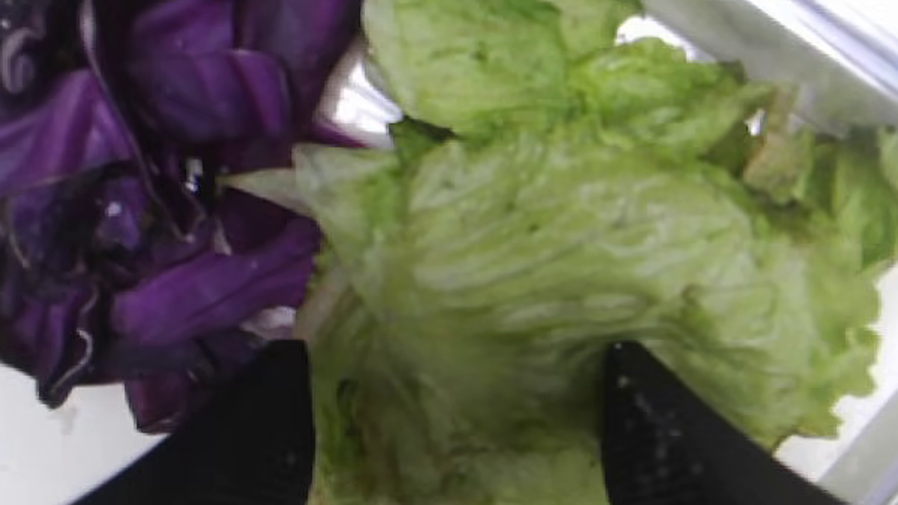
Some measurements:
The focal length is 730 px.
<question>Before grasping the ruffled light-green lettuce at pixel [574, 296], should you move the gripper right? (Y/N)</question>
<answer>Y</answer>
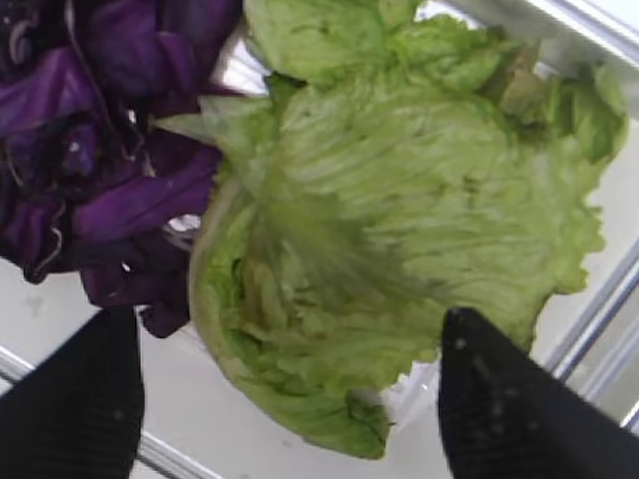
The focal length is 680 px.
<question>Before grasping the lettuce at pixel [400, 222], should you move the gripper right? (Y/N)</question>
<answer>Y</answer>
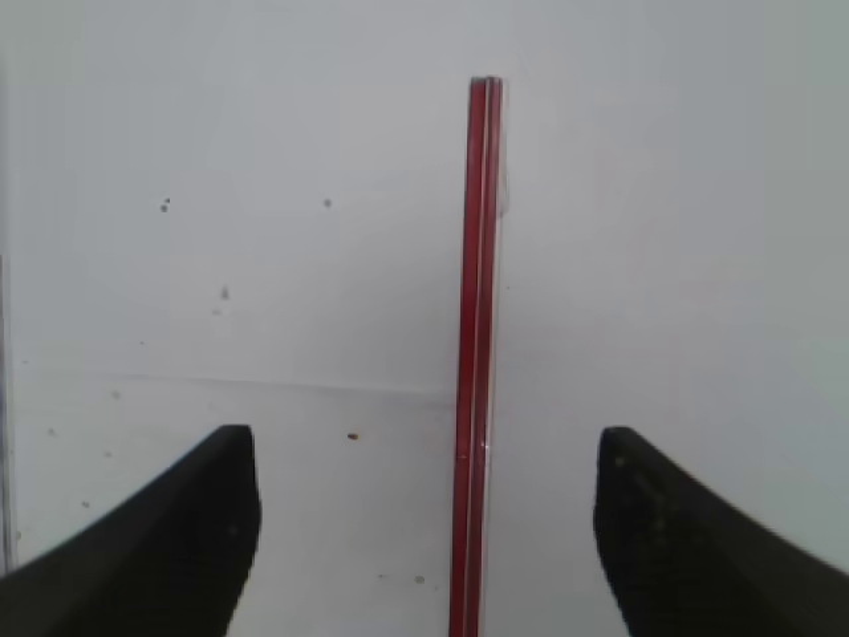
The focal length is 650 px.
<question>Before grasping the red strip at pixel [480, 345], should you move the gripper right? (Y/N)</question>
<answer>Y</answer>
